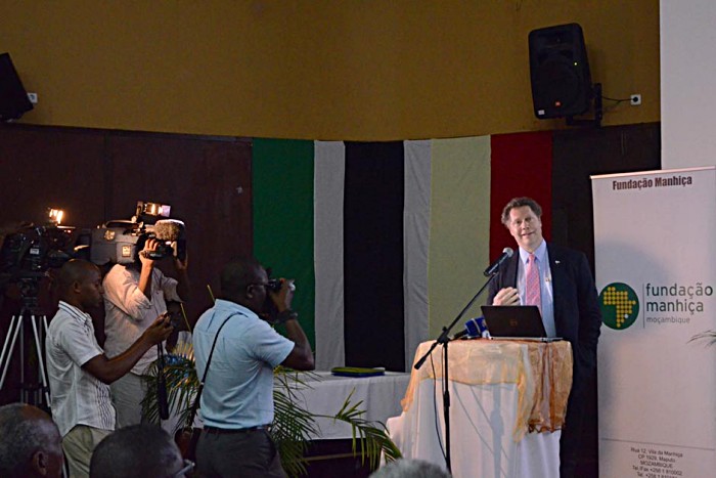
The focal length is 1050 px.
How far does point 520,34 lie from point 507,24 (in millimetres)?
139

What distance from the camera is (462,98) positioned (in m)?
8.30

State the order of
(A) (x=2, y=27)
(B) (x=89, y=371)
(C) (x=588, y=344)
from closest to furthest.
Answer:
(B) (x=89, y=371)
(C) (x=588, y=344)
(A) (x=2, y=27)

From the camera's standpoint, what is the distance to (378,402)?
22.3ft

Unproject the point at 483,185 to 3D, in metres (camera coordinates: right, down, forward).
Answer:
(0.96, -0.41, 8.09)

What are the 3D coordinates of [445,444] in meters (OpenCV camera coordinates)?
(0.43, 1.02, 5.22)

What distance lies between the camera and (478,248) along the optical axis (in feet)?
26.5

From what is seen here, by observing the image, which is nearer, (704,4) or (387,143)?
(704,4)

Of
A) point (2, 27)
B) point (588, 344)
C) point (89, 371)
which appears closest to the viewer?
point (89, 371)

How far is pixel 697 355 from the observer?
5.97 m

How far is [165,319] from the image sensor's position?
4.67m

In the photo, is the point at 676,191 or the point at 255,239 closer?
the point at 676,191

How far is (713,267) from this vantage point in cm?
593

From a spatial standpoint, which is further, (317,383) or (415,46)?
(415,46)

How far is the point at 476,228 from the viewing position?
8109mm

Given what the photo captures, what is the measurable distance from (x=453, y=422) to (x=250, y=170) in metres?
3.80

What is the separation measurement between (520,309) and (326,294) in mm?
3759

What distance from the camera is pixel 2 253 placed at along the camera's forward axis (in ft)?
19.3

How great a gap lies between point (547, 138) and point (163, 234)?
3.08 m

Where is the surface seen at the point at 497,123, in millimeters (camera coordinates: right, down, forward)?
(1078, -892, 8125)

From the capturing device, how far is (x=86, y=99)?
779cm

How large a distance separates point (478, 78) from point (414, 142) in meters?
0.71

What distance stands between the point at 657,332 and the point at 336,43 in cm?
397
